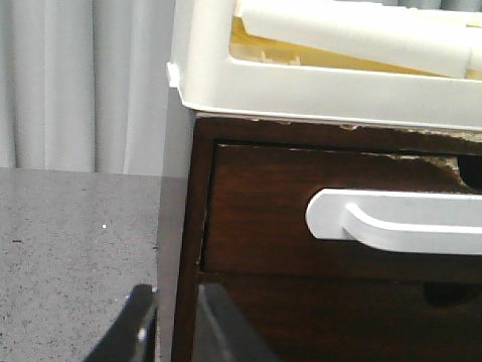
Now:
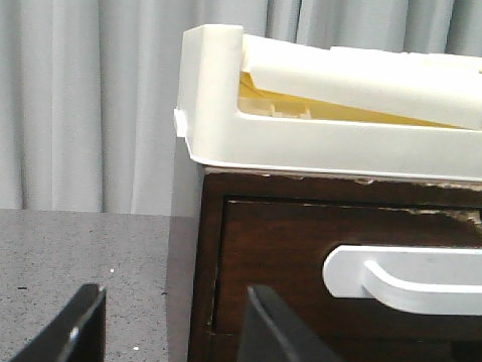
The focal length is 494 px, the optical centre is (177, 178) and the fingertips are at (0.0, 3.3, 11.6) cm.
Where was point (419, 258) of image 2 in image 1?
[398, 201]
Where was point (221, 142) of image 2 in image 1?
[213, 87]
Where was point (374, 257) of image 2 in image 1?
[355, 200]
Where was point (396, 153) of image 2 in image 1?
[383, 100]
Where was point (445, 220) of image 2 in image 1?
[424, 165]
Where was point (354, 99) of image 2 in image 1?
[344, 46]
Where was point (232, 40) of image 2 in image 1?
out of view
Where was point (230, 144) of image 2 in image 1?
[221, 89]
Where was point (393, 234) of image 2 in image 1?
[375, 179]
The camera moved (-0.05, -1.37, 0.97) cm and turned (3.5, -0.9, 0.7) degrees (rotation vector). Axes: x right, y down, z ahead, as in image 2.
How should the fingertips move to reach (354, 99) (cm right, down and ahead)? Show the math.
Same point in image 1: (344, 46)
Lens distortion: small, but the shift is too small to rely on once the turn is undone
Estimated depth: about 26.2 cm
Right of the camera = (x - centre x) * depth / focal length = (354 - 177) * 26.2 / 494 = 9.4 cm
Down from the camera = (y - centre y) * depth / focal length = (99 - 178) * 26.2 / 494 = -4.2 cm
From the fingertips = (right, down, depth) - fingertips = (9.4, -4.2, 26.2) - (0.0, 3.3, 11.6) = (9.4, -7.5, 14.6) cm
Would the fingertips close on that exact spot? no
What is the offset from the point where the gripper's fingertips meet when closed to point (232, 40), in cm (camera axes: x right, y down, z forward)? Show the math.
Same point in image 1: out of view, so can't triangulate
Estimated depth: about 24.9 cm
Right of the camera = (x - centre x) * depth / focal length = (232 - 177) * 24.9 / 494 = 2.8 cm
Down from the camera = (y - centre y) * depth / focal length = (40 - 178) * 24.9 / 494 = -7.0 cm
From the fingertips = (right, down, depth) - fingertips = (2.8, -7.0, 24.9) - (0.0, 3.3, 11.6) = (2.8, -10.3, 13.3) cm
Would the fingertips close on that exact spot? no
